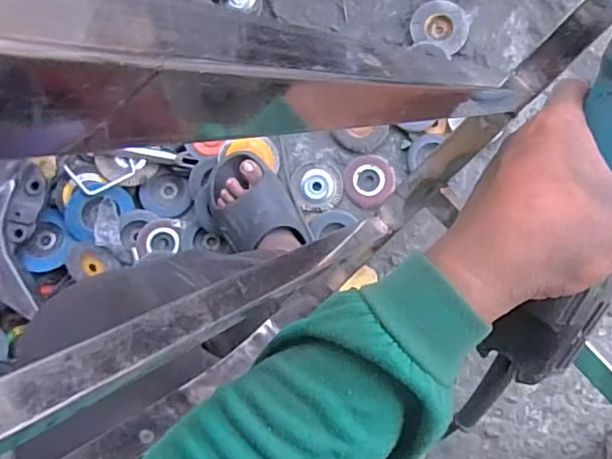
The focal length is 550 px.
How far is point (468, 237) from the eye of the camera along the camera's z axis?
25.3cm

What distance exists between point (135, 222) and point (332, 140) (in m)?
0.35

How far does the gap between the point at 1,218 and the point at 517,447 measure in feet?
2.84

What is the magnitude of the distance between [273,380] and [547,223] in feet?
0.49

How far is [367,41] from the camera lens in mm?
923

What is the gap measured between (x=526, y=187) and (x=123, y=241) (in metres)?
0.80

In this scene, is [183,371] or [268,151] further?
[268,151]

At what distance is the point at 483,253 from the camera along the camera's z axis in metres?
0.24

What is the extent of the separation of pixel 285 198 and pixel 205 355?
431 mm

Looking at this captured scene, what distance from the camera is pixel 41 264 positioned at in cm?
91.6

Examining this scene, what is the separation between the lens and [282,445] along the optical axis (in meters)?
0.26

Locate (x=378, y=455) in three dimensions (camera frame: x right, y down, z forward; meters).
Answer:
(0.036, 0.105, 0.270)

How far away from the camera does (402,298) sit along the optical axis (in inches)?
9.92

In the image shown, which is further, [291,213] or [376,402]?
[291,213]

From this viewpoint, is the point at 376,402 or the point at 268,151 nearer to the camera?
the point at 376,402

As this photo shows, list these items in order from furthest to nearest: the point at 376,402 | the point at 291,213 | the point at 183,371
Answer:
the point at 291,213
the point at 183,371
the point at 376,402

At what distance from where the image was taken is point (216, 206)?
0.87 m

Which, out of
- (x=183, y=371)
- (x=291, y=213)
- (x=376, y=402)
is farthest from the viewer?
(x=291, y=213)

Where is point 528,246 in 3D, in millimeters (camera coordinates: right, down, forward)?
(100, 7, 235)

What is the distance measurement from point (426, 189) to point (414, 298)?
0.17 m

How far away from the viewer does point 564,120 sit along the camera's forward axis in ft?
0.84

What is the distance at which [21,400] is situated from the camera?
0.19m

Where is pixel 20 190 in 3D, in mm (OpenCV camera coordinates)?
(-429, -66, 887)
